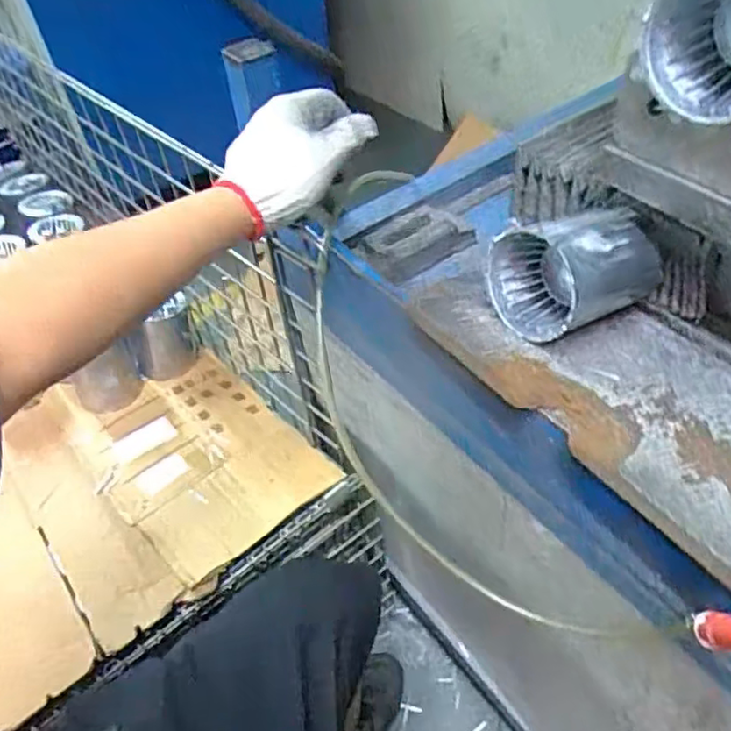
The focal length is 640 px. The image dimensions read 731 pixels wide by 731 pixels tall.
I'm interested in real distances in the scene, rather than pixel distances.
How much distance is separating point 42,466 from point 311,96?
60.1 cm

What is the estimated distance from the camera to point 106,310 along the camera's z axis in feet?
1.51

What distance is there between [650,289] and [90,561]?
682mm

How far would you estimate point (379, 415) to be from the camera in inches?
31.23

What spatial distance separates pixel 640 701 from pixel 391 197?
65.3cm

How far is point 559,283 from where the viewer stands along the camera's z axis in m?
0.56

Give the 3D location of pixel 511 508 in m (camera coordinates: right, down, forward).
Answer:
(0.143, 0.141, 0.626)

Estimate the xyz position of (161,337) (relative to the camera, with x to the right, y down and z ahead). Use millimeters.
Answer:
(-301, -42, 943)

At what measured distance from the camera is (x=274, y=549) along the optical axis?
802 millimetres

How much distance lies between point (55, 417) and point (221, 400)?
0.741ft

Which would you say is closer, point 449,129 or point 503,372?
point 503,372

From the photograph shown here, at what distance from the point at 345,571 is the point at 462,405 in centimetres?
25.3

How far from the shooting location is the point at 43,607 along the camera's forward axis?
0.73 m

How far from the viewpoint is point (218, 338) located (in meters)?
0.94

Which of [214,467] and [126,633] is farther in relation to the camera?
[214,467]

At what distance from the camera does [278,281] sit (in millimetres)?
658

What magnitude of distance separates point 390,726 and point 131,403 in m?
0.69

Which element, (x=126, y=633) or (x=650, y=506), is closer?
(x=650, y=506)

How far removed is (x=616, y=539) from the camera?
499 millimetres

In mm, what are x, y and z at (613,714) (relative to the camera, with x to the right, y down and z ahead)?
(266, 376, 686)

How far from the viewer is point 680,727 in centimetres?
56.9

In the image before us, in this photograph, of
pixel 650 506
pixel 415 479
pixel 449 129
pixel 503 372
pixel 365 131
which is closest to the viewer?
pixel 650 506

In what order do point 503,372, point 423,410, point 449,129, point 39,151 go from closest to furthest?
point 503,372 → point 423,410 → point 39,151 → point 449,129
